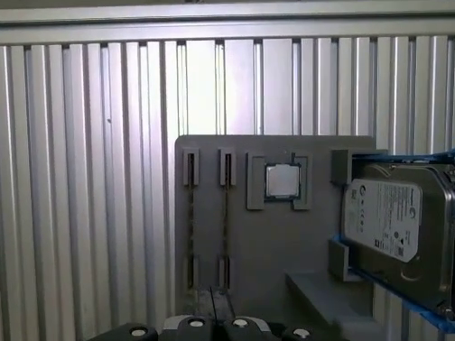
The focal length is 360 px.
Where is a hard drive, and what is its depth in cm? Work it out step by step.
Pixel: (407, 235)
Edge pixels: (407, 158), (407, 299)
Apparent size = 299 - 158 = 141 px
Actual size ≈ 10.5 cm
Distance from the camera = focal length × actual size / apparent size = 360 × 10.5 / 141 = 26.8 cm
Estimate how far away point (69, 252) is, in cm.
38.1
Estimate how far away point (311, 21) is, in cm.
36.2
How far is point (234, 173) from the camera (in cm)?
34.9
